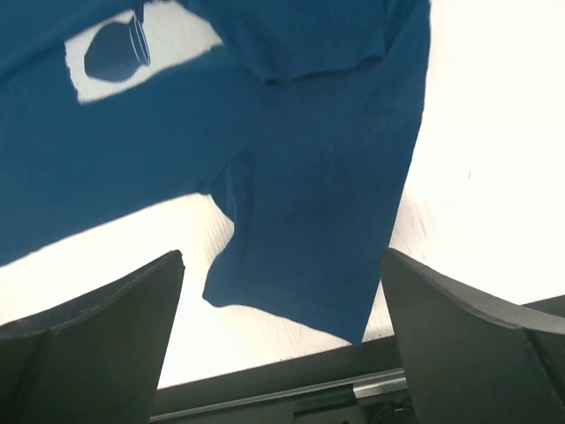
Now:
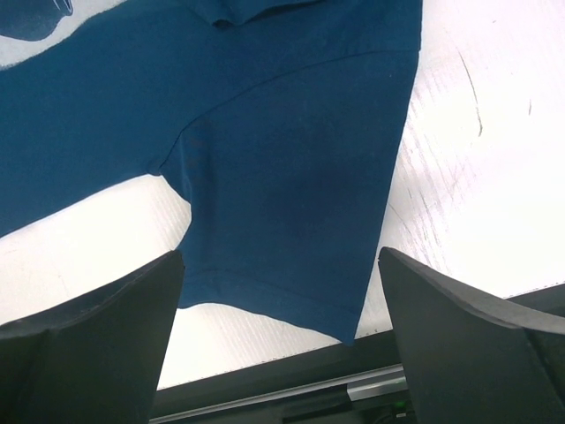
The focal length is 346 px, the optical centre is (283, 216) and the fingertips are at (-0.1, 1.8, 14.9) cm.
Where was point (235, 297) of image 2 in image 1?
[261, 300]
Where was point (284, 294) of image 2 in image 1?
[303, 300]
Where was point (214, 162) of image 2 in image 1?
[255, 187]
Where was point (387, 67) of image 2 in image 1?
[397, 122]
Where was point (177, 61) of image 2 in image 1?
[231, 106]
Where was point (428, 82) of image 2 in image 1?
[428, 137]
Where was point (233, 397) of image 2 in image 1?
[251, 393]
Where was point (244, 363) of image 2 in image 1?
[264, 361]
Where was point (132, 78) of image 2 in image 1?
[193, 116]
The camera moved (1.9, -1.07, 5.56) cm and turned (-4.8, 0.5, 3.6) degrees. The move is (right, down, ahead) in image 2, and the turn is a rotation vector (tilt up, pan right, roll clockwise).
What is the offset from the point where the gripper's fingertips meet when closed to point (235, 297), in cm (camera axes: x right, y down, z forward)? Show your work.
Same point in image 1: (261, 300)
Lens distortion: small
Without the rotation = (261, 300) rotated by (4.8, -0.5, -3.6) degrees = (263, 271)
Shift in x = 263 - 235 = 28 px
Pixels from centre = 263 - 283 = -20 px
Depth = (focal length · move right - pixels from centre · move ahead) / shift = (346 · 1.9 - (-20) · 5.56) / 28 = (657.4 - (-111.2)) / 28 = 768.6 / 28 = 27.4 cm
Right of the camera = (x - centre x) · depth / focal length = (235 - 283) · 27.4 / 346 = -3.8 cm
Down from the camera = (y - centre y) · depth / focal length = (297 - 216) · 27.4 / 346 = 6.4 cm
Offset = (right, down, depth) - fingertips = (-3.8, 6.4, 27.4) - (-0.1, 1.8, 14.9) = (-3.7, 4.6, 12.5) cm
Between the fingers? no
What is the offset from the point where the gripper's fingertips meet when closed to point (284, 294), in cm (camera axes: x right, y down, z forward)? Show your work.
Same point in image 1: (303, 300)
Lens distortion: small
Without the rotation = (303, 300) rotated by (4.8, -0.5, -3.6) degrees = (304, 269)
Shift in y = 269 - 294 = -25 px
Pixels from centre = 269 - 216 = 53 px
Depth = (focal length · move down - pixels from centre · move ahead) / shift = (346 · (-1.07) - 53 · 5.56) / (-25) = (-370.22 - 294.68) / (-25) = -664.9 / (-25) = 26.6 cm
Right of the camera = (x - centre x) · depth / focal length = (284 - 283) · 26.6 / 346 = 0.1 cm
Down from the camera = (y - centre y) · depth / focal length = (294 - 216) · 26.6 / 346 = 6.0 cm
Offset = (right, down, depth) - fingertips = (0.1, 6.0, 26.6) - (-0.1, 1.8, 14.9) = (0.2, 4.2, 11.7) cm
Between the fingers? no
